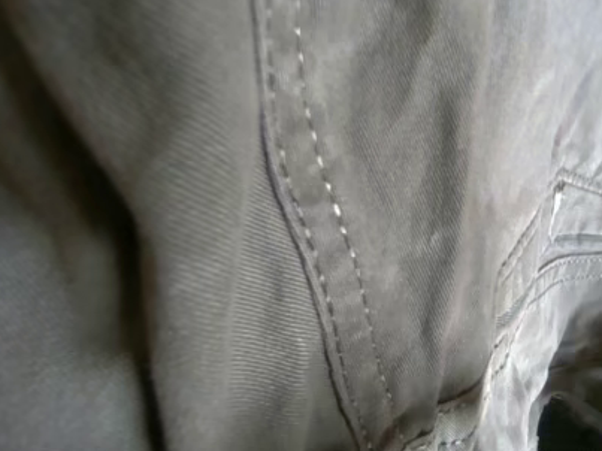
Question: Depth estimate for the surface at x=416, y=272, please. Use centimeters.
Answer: ~13.9cm

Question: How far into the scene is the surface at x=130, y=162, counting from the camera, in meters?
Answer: ~0.082m

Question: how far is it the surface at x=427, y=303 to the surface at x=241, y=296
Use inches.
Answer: ~2.7in

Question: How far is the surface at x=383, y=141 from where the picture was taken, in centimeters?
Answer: ~12.3cm

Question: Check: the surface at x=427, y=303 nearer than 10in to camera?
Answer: yes

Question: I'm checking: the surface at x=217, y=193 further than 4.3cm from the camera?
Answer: yes

